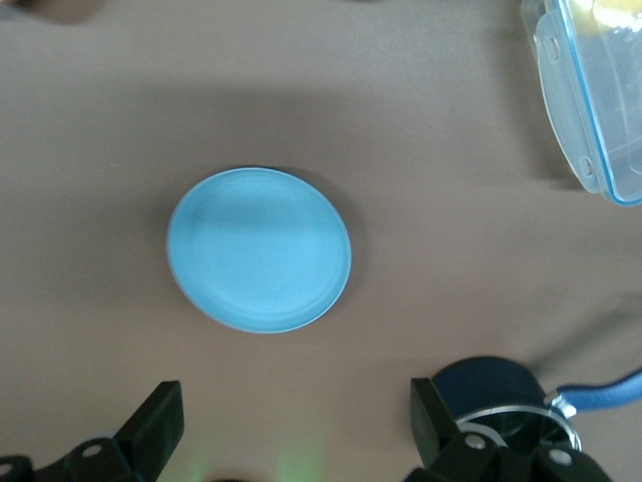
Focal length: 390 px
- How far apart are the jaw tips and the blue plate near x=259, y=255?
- About 29.4 cm straight-line.
